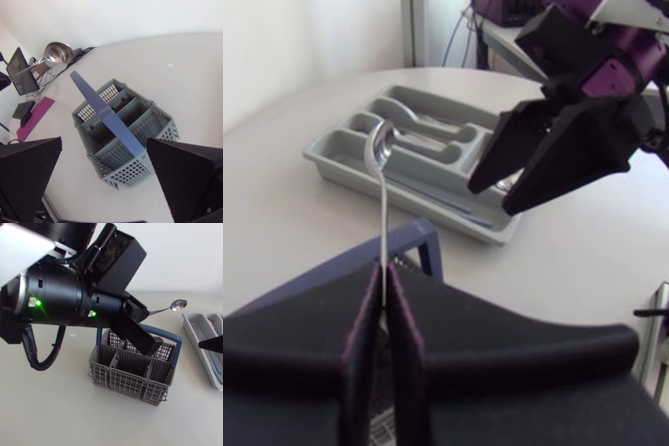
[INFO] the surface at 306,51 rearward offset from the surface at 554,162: 24 inches
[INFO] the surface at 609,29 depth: 9 inches
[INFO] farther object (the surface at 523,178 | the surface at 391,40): The surface at 391,40
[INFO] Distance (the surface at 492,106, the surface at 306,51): 20 inches
